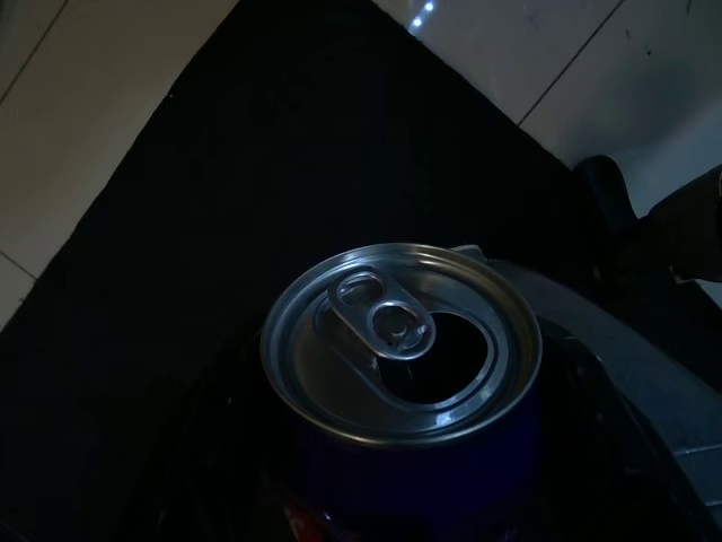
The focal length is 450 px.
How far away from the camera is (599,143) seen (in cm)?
59.9

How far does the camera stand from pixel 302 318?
0.085m

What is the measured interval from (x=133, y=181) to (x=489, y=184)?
46.3cm

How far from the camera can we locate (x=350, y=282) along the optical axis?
0.086 metres

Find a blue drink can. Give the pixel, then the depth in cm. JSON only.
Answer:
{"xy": [401, 340], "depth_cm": 7.8}

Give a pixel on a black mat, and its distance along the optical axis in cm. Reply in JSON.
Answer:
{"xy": [225, 171], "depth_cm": 57.6}

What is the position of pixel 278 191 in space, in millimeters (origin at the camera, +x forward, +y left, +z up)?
(579, 108, 104)

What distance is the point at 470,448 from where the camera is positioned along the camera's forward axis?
6.7 centimetres

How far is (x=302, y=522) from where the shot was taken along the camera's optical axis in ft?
0.255

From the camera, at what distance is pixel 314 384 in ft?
0.246

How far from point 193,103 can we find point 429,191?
12.68 inches

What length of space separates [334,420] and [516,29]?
0.632 m

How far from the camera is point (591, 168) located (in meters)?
0.581

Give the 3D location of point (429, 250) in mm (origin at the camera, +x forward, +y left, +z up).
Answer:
(95, -14, 5)

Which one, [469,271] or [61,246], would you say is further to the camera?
[61,246]

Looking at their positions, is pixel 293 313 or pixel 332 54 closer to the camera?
pixel 293 313

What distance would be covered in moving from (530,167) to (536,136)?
0.147 feet

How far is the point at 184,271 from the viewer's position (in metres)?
0.589
